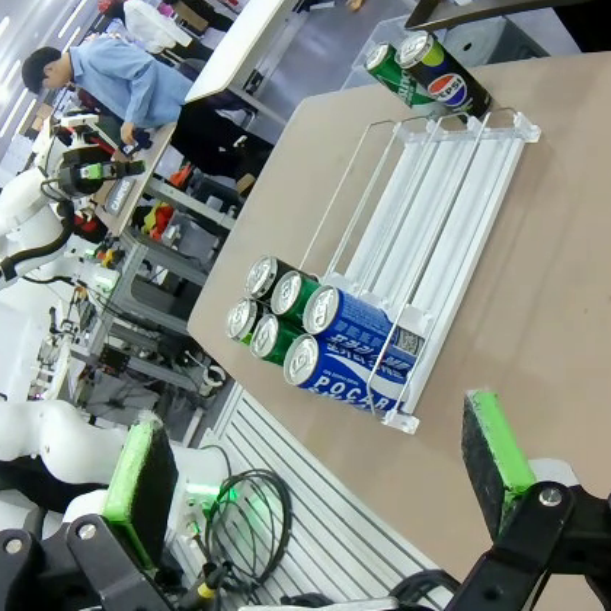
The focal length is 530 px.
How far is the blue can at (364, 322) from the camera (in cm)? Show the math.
True span ≈ 5.2 cm
Endpoints: (351, 351), (373, 305)
Apparent span = √((373 - 351)² + (351 - 305)²) = 51 px
Distance from the camera = focal length · true span / apparent span = 530 · 5.2 / 51 = 54.0 cm
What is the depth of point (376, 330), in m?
0.527
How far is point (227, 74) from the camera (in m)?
1.937
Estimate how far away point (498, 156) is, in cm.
62.2
